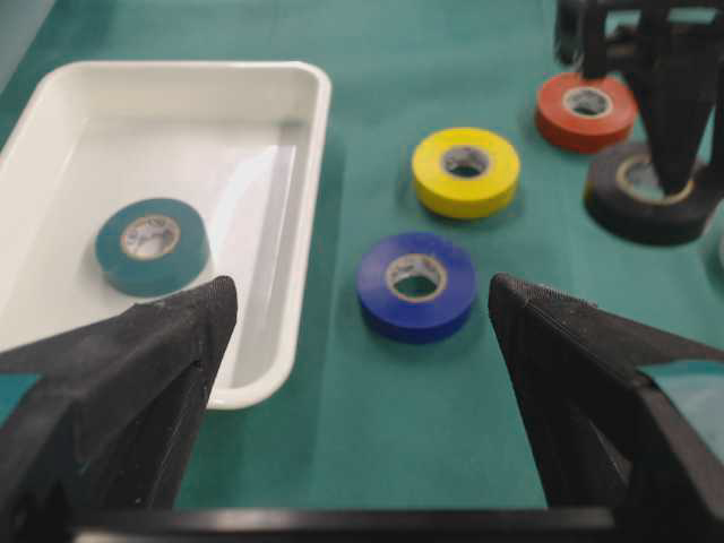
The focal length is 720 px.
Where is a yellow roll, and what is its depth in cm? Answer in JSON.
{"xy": [466, 169], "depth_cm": 52.7}
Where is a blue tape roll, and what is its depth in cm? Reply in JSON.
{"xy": [403, 317], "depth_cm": 42.8}
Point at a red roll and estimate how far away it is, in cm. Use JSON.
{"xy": [584, 115], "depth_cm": 53.5}
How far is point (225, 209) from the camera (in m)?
0.513
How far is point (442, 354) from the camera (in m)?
0.431
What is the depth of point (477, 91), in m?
0.586
